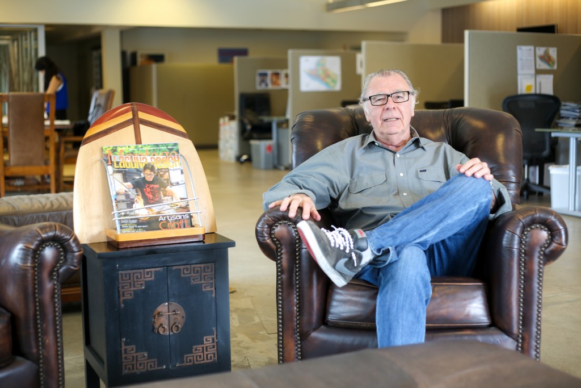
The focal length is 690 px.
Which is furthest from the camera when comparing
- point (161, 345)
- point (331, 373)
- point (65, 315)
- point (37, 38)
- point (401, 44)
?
point (37, 38)

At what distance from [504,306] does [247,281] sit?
75.5 inches

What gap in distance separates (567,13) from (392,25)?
11.1ft

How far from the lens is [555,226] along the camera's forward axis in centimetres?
205

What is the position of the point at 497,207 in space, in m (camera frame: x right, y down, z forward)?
(0.70, 0.05, 2.33)

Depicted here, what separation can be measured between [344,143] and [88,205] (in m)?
1.01

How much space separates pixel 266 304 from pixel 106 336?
57.7 inches

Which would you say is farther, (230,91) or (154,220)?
(230,91)

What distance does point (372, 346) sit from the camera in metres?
2.02

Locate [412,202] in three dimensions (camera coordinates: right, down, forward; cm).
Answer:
(44, 3, 245)

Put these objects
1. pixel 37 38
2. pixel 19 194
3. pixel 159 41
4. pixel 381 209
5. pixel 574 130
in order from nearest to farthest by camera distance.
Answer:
pixel 381 209, pixel 574 130, pixel 19 194, pixel 37 38, pixel 159 41

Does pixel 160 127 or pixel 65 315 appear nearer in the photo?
pixel 160 127

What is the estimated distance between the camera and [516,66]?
7379mm

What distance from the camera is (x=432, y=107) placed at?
849cm

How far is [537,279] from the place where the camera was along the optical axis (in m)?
2.08

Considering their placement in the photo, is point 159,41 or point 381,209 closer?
point 381,209

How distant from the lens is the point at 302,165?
252 cm

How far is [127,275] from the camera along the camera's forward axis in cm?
192

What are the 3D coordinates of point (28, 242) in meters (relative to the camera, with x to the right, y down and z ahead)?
(-0.71, 0.13, 1.86)

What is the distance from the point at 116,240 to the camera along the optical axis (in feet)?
6.41

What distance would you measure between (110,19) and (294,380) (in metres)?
9.89

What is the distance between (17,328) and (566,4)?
9168 millimetres

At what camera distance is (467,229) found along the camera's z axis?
2.19m
